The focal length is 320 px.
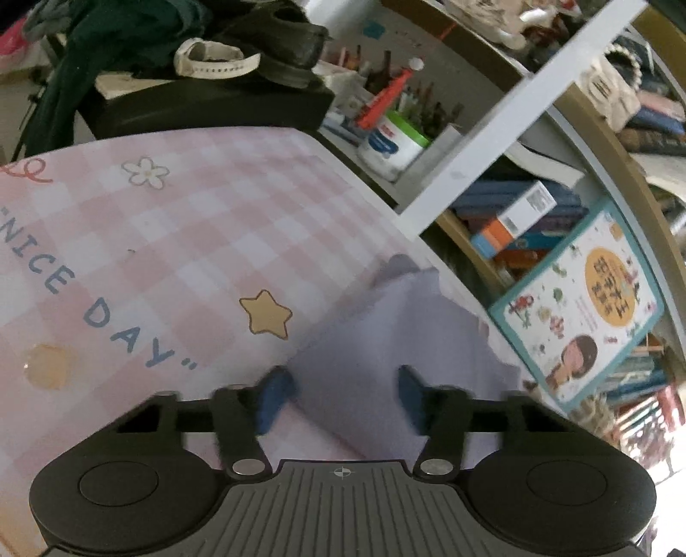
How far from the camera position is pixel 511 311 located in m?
0.421

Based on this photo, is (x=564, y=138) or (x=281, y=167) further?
(x=564, y=138)

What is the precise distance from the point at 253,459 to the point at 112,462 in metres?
0.033

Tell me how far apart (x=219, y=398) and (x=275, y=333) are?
0.093m

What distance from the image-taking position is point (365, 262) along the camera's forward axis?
0.299 meters

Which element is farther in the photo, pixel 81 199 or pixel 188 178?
pixel 188 178

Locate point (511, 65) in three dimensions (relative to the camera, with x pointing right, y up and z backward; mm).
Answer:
(251, 345, -338)

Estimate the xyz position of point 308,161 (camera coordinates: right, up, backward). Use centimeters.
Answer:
(-4.3, 16.2, -36.3)

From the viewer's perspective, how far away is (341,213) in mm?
333

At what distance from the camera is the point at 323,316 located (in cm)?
21.9

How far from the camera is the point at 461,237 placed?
1.443 ft

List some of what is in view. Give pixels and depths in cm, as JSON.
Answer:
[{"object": "black case", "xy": [206, 102], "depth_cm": 25.0}, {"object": "pen tub", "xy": [390, 145], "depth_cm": 45.9}]

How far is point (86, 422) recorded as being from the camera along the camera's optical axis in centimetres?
9.0

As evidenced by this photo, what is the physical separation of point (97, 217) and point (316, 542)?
195 millimetres

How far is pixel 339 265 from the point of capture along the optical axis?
0.880 ft

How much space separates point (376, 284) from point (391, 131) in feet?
0.992

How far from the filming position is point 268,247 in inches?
8.88

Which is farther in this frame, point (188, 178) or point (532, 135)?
point (532, 135)
